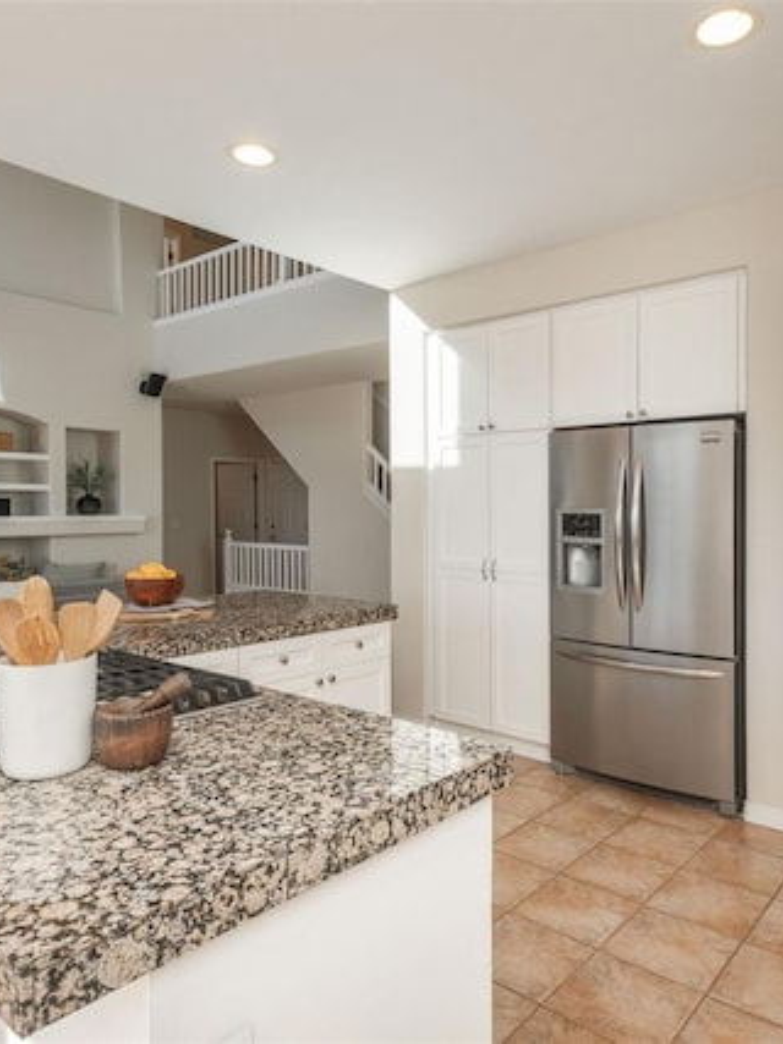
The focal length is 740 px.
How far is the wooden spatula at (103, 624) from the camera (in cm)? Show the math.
Opposite edges: (112, 591), (91, 652)
Real span parallel to the image plane ≈ 9.5 cm
Span in pixels = √((112 - 91)² + (652 - 591)²) = 65 px
Distance = focal length · real span / span in pixels = 740 · 9.5 / 65 = 108.2 cm
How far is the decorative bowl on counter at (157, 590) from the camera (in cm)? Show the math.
Opposite edges: (124, 591), (183, 588)
Real span parallel to the image plane ≈ 21.0 cm
Span in pixels = √((183 - 124)² + (591 - 588)²) = 59 px
Distance = focal length · real span / span in pixels = 740 · 21.0 / 59 = 263.4 cm
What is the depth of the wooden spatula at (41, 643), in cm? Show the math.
Opposite edges: (37, 615), (37, 666)
Real span parallel to the image plane ≈ 7.0 cm
Span in pixels = 666 - 615 = 51 px
Distance = focal length · real span / span in pixels = 740 · 7.0 / 51 = 101.6 cm
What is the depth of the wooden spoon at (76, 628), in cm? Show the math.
Opposite edges: (75, 602), (75, 660)
Real span parallel to the image plane ≈ 8.4 cm
Span in pixels = 660 - 602 = 58 px
Distance = focal length · real span / span in pixels = 740 · 8.4 / 58 = 107.2 cm
